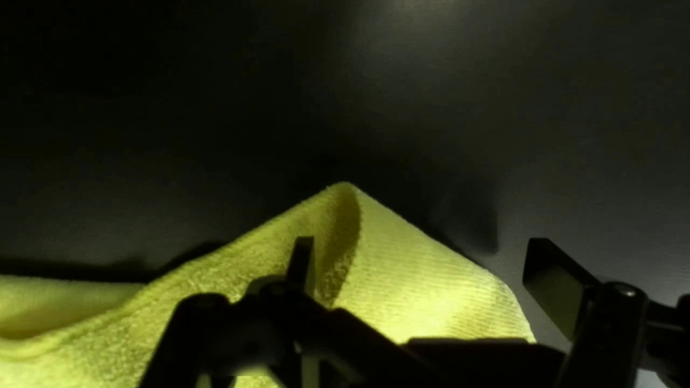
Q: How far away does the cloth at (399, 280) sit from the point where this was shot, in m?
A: Roughly 0.154m.
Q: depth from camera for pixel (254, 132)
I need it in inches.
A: Roughly 6.2in.
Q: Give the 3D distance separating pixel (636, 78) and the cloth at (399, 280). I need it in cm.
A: Roughly 13.5cm.
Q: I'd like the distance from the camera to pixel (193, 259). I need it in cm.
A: Roughly 16.3cm.
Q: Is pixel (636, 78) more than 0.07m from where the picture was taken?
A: Yes.
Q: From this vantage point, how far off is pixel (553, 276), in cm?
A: Roughly 13.8cm.
